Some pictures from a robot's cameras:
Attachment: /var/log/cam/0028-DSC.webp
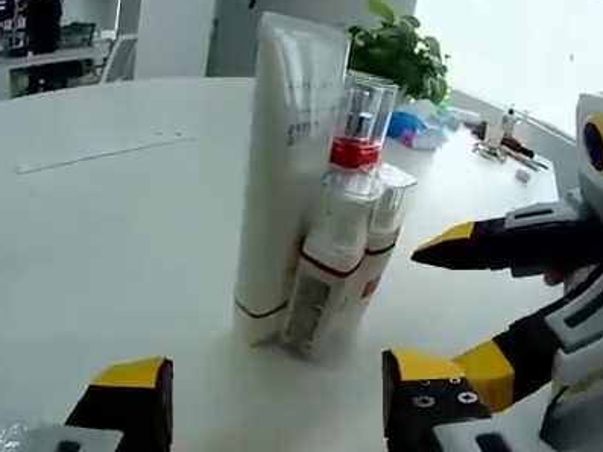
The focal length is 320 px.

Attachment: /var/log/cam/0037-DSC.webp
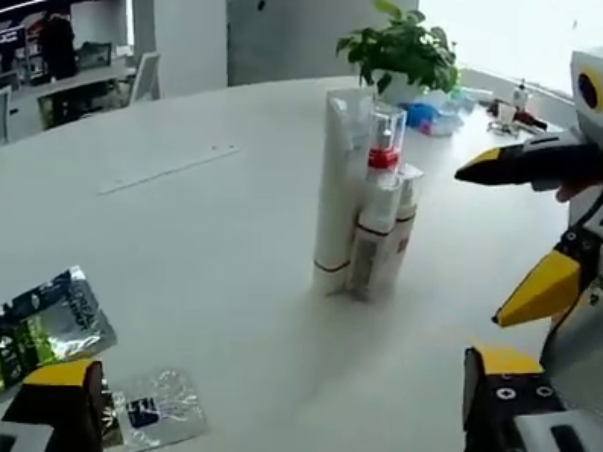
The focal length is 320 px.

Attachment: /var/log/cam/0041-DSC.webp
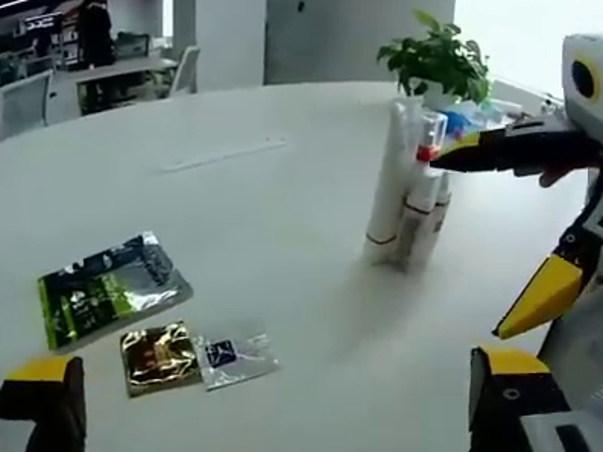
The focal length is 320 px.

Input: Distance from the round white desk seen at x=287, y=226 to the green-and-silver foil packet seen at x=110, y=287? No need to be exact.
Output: 0.23 m.
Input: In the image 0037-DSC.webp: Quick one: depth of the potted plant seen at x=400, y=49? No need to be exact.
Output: 0.81 m.
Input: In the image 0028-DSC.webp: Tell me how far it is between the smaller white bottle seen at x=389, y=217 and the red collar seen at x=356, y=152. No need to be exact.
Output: 0.04 m.
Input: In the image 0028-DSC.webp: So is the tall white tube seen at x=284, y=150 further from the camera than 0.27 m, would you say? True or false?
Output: False.
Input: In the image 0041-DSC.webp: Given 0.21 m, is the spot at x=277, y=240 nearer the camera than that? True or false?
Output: False.
